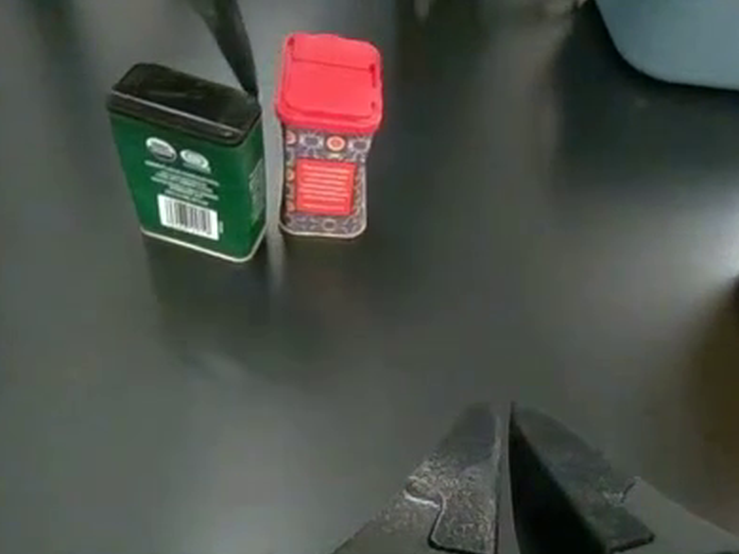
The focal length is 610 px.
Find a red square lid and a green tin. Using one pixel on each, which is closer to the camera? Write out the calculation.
Red square lid: at (331, 80), depth ≈ 28.3 cm
Green tin: at (184, 118), depth ≈ 25.0 cm
Compare the depths: 25.0 < 28.3
Closer: green tin
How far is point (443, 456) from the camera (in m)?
0.082
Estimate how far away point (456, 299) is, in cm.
32.9
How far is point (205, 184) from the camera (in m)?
0.275
